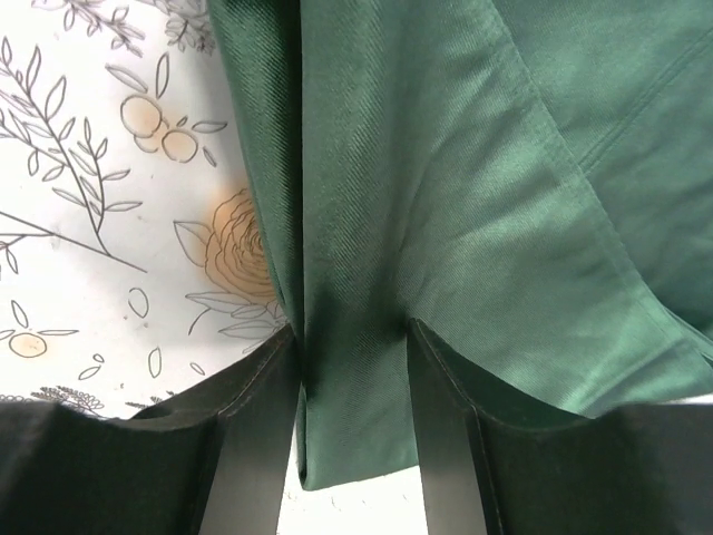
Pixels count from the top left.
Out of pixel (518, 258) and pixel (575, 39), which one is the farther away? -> pixel (518, 258)
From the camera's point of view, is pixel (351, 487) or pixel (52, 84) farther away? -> pixel (351, 487)
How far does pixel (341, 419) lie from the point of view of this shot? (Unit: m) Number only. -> 0.159
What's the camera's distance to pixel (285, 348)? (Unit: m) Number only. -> 0.118
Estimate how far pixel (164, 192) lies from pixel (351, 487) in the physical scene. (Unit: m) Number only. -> 0.171
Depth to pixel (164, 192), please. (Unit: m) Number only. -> 0.114
